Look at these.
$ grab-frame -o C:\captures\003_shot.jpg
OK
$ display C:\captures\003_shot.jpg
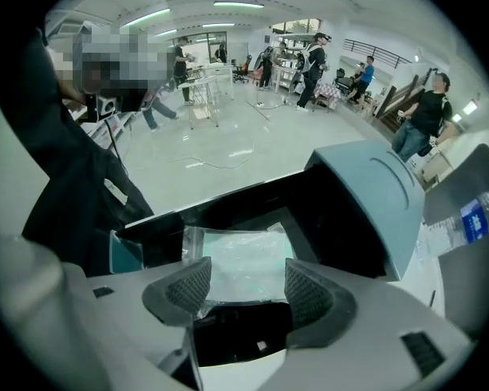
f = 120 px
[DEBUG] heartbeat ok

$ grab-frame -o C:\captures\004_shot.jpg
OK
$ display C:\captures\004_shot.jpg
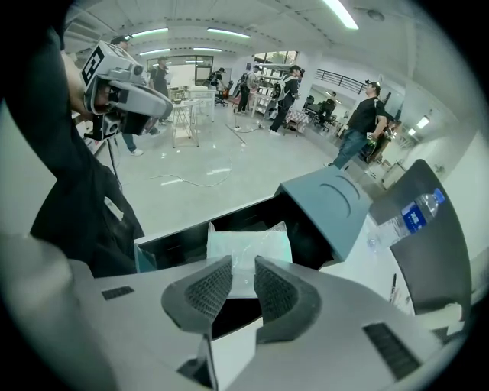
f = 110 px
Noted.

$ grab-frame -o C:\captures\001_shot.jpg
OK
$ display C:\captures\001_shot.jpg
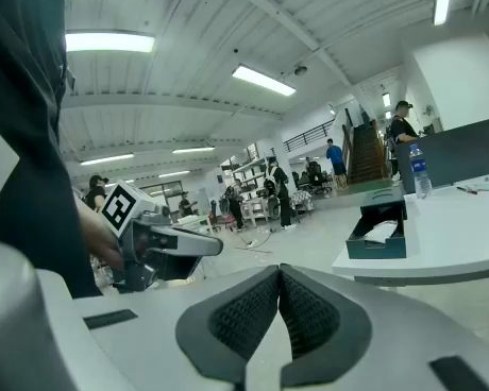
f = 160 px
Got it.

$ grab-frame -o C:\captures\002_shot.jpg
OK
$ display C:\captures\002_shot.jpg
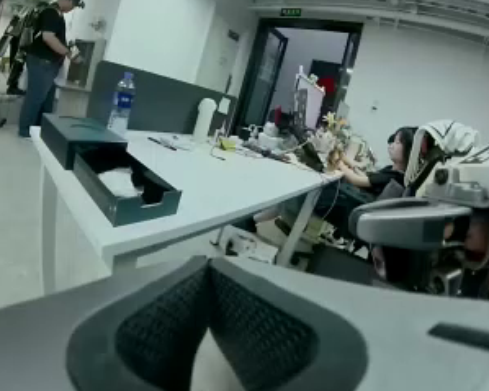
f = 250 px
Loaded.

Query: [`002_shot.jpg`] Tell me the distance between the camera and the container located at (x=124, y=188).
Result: Approx. 43.8 centimetres.
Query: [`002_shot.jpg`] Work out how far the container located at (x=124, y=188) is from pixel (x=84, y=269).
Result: Approx. 96.6 centimetres.
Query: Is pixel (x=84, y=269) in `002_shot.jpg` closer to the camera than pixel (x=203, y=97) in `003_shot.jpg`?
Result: Yes.
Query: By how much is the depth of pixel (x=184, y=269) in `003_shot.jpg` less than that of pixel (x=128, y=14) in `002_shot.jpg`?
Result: 205.8 centimetres.
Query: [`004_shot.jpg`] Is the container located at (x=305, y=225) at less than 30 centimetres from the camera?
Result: Yes.
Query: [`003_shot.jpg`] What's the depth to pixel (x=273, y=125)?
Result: Approx. 162.2 centimetres.
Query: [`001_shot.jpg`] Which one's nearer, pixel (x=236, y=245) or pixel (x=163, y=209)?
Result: Pixel (x=163, y=209).
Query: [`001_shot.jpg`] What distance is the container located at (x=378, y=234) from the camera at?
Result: Approx. 32.2 centimetres.
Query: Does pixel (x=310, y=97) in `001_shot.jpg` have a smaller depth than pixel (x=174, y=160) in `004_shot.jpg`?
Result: No.
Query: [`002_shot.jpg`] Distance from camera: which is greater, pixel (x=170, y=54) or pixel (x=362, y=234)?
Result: Pixel (x=170, y=54).
